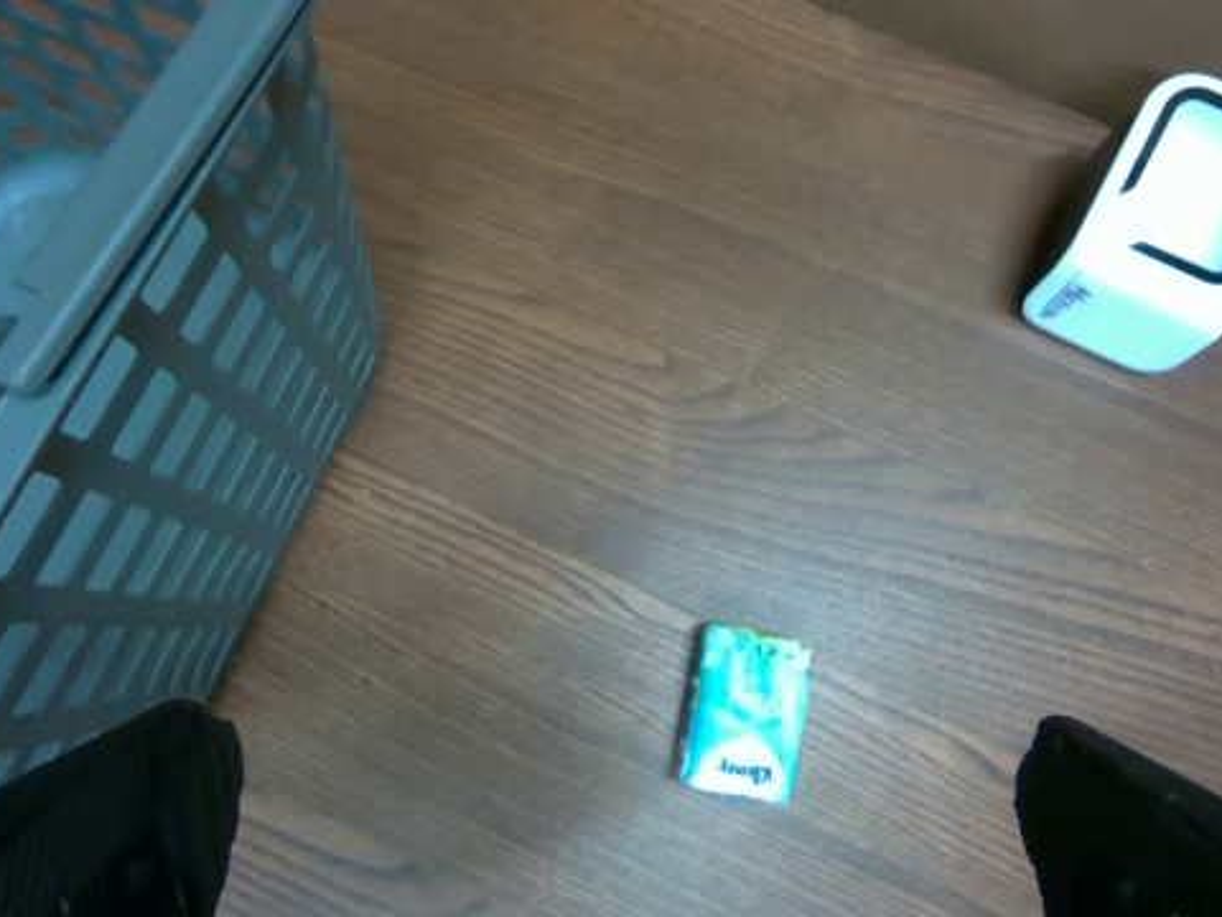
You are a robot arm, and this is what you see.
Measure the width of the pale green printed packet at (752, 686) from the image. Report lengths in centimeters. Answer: I'd estimate 5.4cm.
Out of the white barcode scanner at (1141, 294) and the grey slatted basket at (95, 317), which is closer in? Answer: The grey slatted basket.
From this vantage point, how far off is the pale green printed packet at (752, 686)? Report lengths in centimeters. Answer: Roughly 38.7cm from the viewpoint.
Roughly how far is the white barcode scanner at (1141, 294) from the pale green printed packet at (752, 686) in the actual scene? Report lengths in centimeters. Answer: Estimated: 27.6cm.
